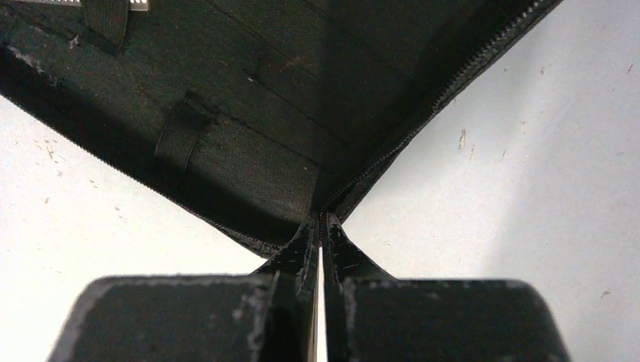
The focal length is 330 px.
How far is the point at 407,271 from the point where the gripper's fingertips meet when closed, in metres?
0.053

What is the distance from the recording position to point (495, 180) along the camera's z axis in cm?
14.2

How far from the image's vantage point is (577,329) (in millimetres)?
164

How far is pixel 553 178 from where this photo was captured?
0.139m

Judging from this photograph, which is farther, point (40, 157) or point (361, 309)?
point (40, 157)

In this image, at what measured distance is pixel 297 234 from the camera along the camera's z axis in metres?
0.113

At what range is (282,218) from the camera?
0.514 feet

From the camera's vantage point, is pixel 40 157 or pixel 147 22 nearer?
pixel 147 22

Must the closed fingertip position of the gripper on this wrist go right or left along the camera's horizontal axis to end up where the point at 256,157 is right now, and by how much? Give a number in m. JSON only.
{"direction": "left", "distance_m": 0.030}

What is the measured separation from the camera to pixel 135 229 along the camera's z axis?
0.564 ft

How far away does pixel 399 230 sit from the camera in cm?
15.6

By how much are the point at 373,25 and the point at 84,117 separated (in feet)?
0.446

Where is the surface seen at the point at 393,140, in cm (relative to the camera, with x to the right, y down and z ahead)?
(3.0, -1.8, 13.8)

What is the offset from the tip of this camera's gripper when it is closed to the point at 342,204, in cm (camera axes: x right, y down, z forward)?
(1.0, -0.7, 0.2)

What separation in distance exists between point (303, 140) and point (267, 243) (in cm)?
5.6

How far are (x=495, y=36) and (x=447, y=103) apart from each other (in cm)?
2.9

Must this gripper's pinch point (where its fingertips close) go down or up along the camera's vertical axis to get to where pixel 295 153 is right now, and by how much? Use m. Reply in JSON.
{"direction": "up", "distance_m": 0.030}

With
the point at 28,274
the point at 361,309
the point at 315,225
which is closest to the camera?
the point at 361,309

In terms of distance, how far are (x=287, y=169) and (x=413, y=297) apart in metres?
0.119

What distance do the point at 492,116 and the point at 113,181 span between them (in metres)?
0.181

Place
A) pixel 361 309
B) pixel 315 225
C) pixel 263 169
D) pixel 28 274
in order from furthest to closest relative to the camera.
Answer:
pixel 28 274, pixel 263 169, pixel 315 225, pixel 361 309

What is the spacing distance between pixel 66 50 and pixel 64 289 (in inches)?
5.51

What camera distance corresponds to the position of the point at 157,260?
17.7 cm

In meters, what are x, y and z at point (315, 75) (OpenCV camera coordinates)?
(-0.003, -0.044, 0.133)

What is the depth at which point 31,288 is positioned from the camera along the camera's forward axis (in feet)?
0.642

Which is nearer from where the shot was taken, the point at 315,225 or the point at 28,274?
the point at 315,225

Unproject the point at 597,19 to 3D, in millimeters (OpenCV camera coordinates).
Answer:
(101, -60, 118)
